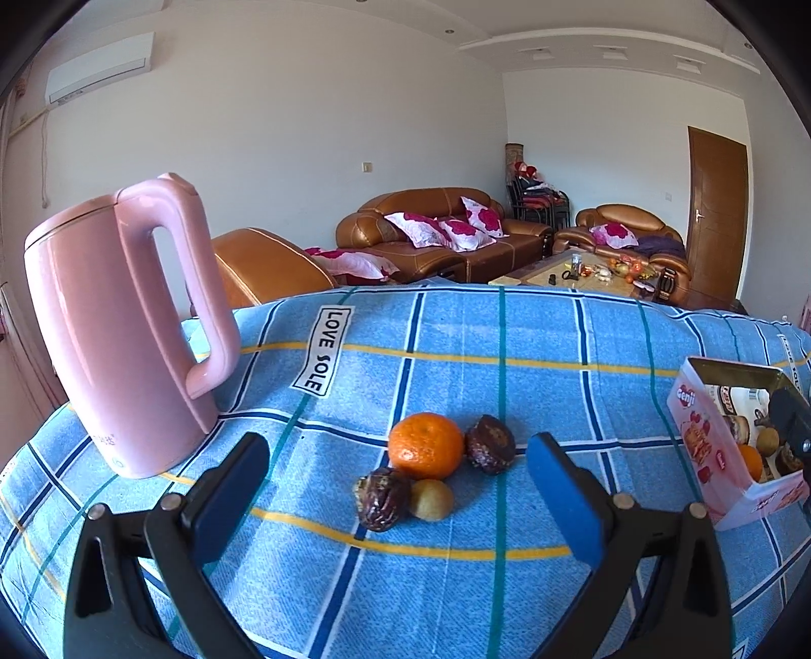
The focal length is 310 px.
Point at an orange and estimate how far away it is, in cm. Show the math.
Pixel: (426, 444)
Opposite edges: (388, 446), (463, 446)
Apparent size = 463 - 388 = 75 px
Actual size: about 4.6 cm
Depth = focal length * actual size / apparent size = 310 * 4.6 / 75 = 19.0 cm
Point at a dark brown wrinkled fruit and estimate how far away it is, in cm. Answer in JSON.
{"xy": [381, 492], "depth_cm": 14.8}
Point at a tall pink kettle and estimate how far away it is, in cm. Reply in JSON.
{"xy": [133, 380], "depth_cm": 16.6}
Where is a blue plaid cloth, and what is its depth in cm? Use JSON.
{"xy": [581, 367], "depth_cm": 24.0}
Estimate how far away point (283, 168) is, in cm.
189.7
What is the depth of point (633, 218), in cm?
255.2
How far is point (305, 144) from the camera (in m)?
1.930
